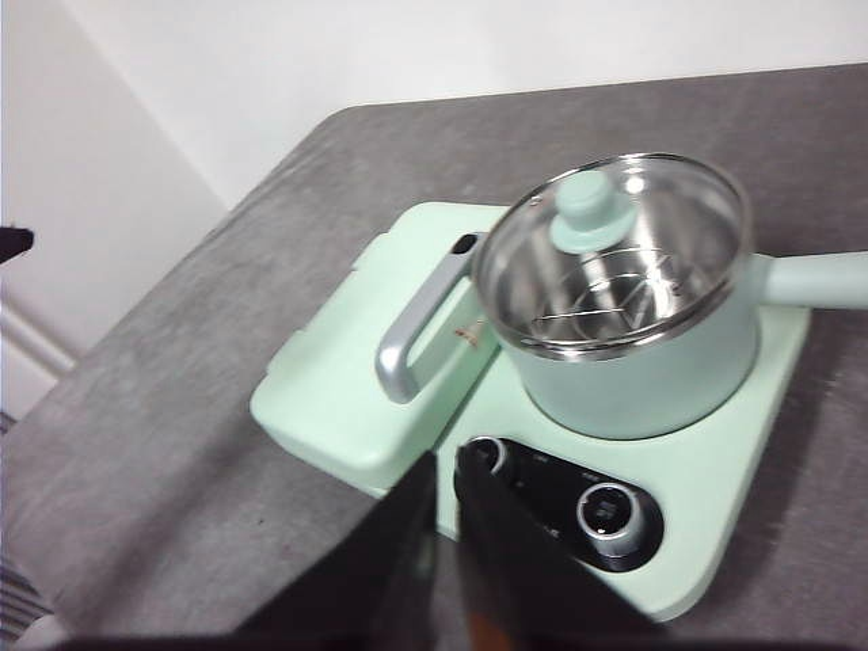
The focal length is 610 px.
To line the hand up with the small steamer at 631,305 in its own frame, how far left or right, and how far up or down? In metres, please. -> 0.117 metres to the right, then 0.057 metres down
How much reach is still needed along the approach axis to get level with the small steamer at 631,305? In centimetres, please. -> 26.0 centimetres
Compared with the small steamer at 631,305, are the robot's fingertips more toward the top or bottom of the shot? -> bottom
